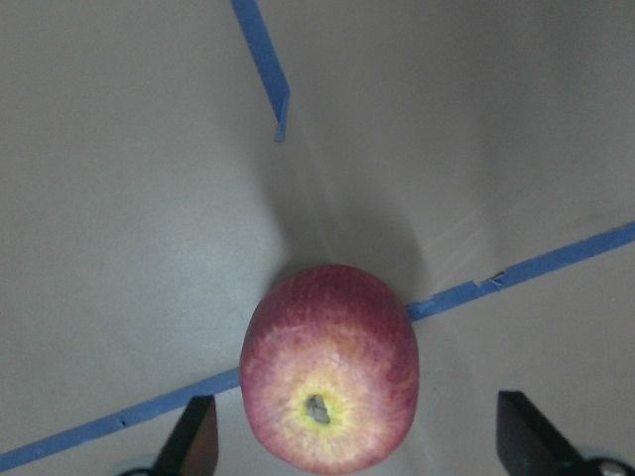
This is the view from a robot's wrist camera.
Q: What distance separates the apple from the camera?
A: approx. 159 mm
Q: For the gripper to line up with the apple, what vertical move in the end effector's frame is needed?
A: up: 17 mm
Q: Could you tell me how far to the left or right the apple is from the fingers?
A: left: 8 mm
